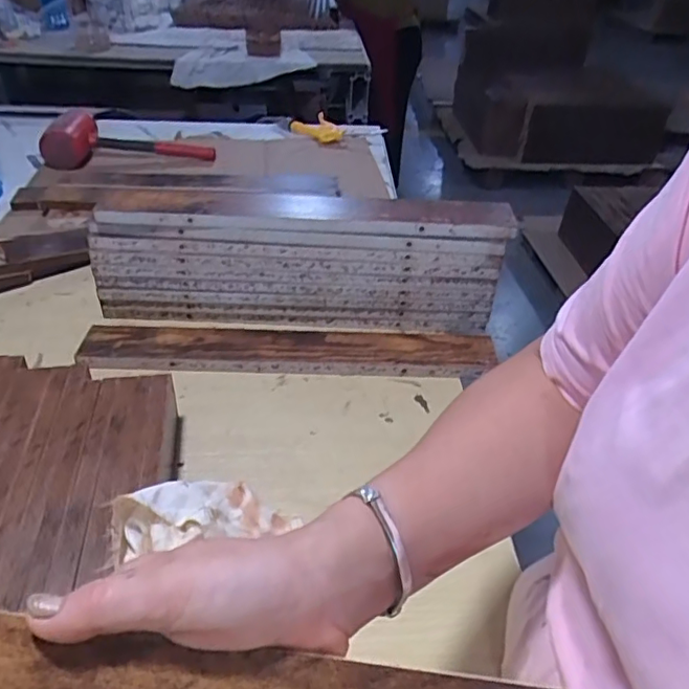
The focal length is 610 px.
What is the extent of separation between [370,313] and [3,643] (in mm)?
549

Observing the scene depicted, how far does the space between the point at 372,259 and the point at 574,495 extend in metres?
0.449

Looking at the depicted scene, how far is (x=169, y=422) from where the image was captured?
0.537 metres

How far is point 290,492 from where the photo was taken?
1.793ft

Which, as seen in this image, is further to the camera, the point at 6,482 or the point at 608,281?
the point at 6,482

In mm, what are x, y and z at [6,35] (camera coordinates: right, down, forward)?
(-1167, -1069, 2093)

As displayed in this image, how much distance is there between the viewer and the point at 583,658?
1.012ft

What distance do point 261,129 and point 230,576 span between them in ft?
4.154

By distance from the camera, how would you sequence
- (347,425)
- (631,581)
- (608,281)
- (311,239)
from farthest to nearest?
1. (311,239)
2. (347,425)
3. (608,281)
4. (631,581)

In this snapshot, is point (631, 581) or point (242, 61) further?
point (242, 61)

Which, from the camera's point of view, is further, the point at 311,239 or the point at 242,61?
the point at 242,61

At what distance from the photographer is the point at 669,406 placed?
23.5 cm

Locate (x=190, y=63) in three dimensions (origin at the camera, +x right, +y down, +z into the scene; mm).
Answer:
(-486, -884, 1905)

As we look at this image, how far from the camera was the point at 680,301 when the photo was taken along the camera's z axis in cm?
24.5

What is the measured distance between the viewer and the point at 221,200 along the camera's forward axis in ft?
2.293

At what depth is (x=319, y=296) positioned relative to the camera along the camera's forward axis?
0.720m

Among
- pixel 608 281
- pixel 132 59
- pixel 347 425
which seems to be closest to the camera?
pixel 608 281

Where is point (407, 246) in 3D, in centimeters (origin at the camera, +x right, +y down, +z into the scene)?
(7.1, -10.9, 67.6)

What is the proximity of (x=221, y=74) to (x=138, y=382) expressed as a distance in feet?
5.130

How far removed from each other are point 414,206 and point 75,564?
1.599 ft

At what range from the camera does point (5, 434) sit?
510 millimetres

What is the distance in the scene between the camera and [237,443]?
589mm

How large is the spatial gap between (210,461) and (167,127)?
104.3cm
